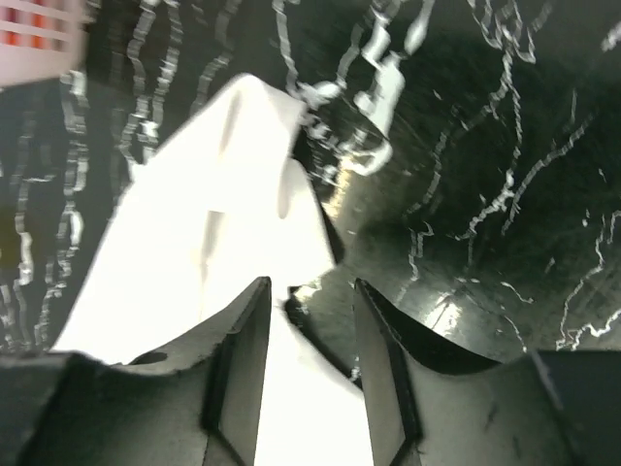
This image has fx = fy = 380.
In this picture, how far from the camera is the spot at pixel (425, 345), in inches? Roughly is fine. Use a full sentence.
Measured from the camera, the spot at pixel (425, 345) is 3 inches away.
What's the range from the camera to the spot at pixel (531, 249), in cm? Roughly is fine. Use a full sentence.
The distance between the lens and the spot at pixel (531, 249) is 15 centimetres.
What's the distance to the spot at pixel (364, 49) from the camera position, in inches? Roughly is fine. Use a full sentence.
Along the camera's viewing axis, the spot at pixel (364, 49) is 6 inches out.
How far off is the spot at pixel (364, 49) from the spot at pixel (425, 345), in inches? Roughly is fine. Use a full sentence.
The vector from the spot at pixel (425, 345) to the spot at pixel (364, 49) has a length of 5 inches.
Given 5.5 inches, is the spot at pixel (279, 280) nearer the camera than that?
No
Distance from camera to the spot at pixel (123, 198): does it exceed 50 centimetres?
No
